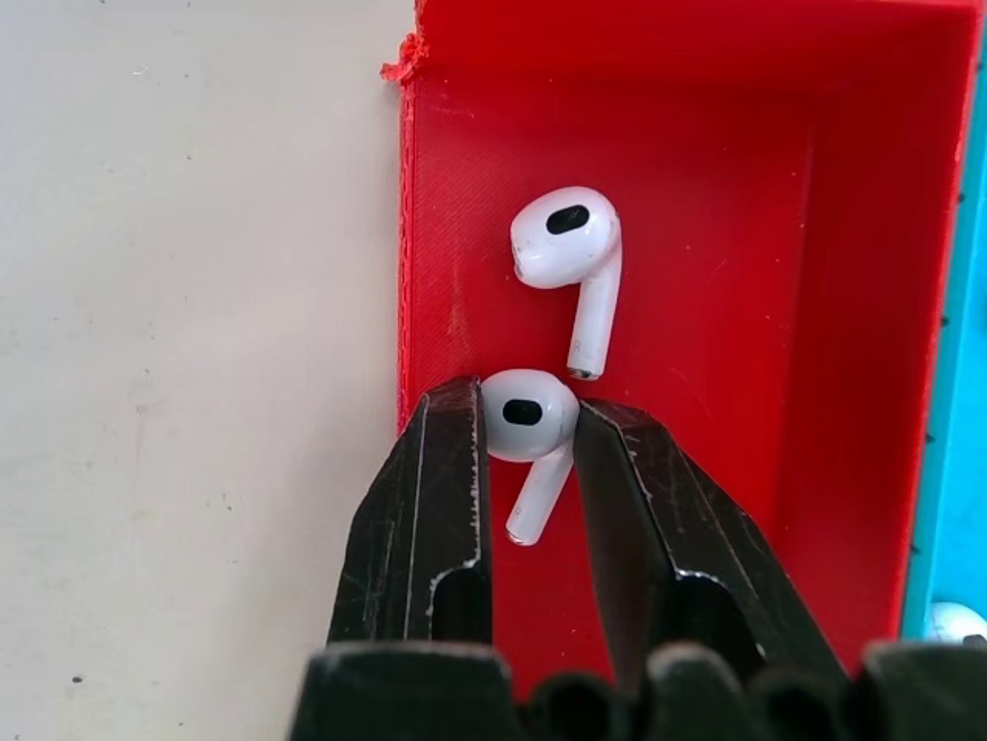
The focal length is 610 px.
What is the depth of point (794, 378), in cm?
11.0
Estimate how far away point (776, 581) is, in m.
0.061
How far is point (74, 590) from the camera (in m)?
0.105
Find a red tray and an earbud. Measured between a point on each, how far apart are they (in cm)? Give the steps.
Red tray: pixel (768, 142), depth ≈ 10.3 cm
Earbud: pixel (566, 232), depth ≈ 9.2 cm
Gap in the image plane ≈ 4.0 cm
Depth gap = 10.3 - 9.2 = 1.1 cm
Straight-line distance = √(gap in the image plane² + depth gap²) = √(4.0² + 1.1²) = 4.1 cm
